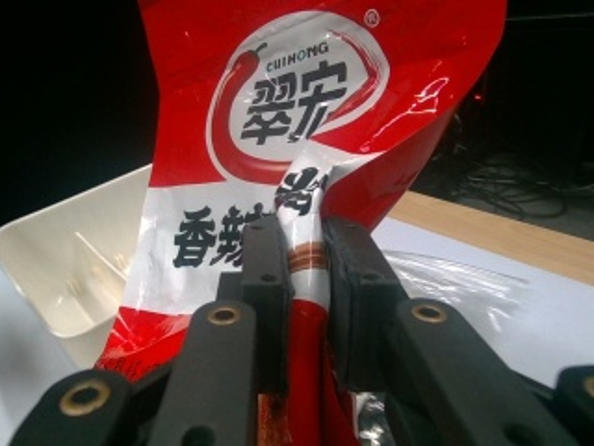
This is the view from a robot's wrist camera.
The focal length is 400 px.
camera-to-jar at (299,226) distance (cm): not in the image
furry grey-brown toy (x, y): not found
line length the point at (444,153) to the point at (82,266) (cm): 170.3
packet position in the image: (283,119)
